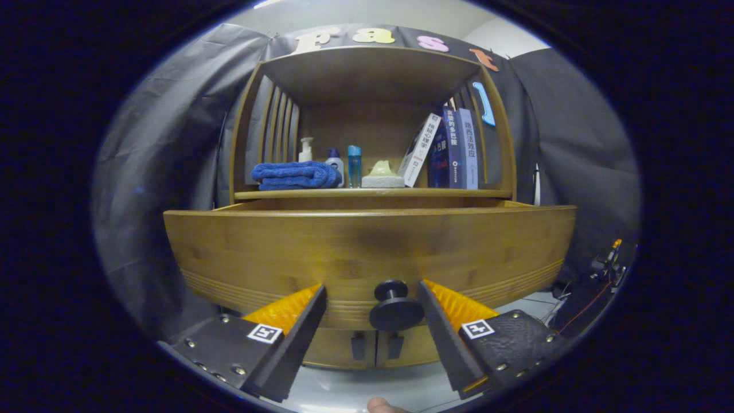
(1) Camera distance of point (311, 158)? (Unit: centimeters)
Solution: 55.4
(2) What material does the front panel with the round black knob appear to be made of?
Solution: The front panel appears to be made of wood.
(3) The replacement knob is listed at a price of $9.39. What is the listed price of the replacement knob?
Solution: The replacement knob is listed at $9.39.
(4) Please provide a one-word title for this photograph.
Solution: Furniture
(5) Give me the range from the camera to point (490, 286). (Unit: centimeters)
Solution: 15.1
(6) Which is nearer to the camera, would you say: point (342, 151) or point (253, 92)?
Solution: point (253, 92)
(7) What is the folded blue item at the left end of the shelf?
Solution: It appears to be a folded blue towel.
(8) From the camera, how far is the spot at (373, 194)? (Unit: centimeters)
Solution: 29.2
